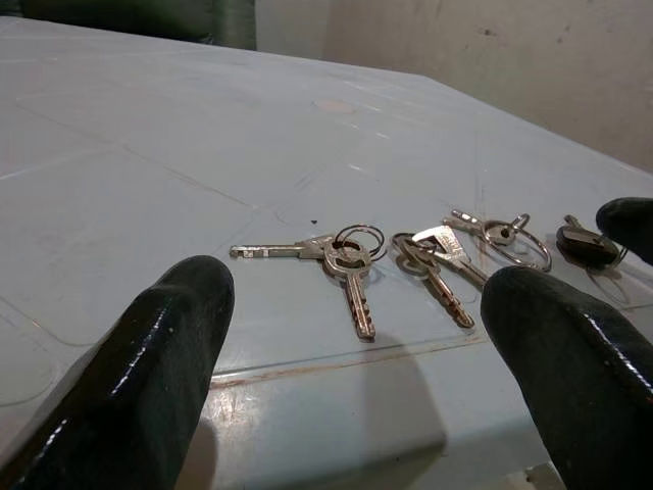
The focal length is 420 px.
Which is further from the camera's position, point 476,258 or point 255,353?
point 476,258

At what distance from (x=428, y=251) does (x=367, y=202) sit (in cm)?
6.0

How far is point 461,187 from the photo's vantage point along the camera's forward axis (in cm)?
30.8

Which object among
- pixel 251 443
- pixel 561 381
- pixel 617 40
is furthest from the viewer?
pixel 617 40

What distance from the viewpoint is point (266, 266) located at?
17.2 centimetres

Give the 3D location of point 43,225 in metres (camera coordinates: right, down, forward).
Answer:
(-0.118, -0.008, 0.168)

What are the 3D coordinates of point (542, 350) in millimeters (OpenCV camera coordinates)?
(40, 20, 80)

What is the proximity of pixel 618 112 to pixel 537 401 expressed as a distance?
94.8 cm

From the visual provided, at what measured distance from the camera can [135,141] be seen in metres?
0.260

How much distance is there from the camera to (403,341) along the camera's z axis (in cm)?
15.1

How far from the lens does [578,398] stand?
0.070m

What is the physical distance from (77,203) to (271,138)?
0.164m

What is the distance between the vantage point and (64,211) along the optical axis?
0.179 meters

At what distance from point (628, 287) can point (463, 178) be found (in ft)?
0.455

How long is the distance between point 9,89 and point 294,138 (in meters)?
0.211

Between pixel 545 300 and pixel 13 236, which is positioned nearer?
pixel 545 300

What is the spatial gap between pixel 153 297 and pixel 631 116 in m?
0.989

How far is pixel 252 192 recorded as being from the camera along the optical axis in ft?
0.761

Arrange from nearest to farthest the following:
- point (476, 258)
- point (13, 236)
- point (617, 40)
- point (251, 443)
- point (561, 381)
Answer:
1. point (561, 381)
2. point (251, 443)
3. point (13, 236)
4. point (476, 258)
5. point (617, 40)

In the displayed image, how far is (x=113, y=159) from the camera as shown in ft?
0.762

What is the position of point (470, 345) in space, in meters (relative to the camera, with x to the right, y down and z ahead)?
(0.051, 0.038, 0.155)

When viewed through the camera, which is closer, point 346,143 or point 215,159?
point 215,159

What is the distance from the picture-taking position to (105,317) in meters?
0.132
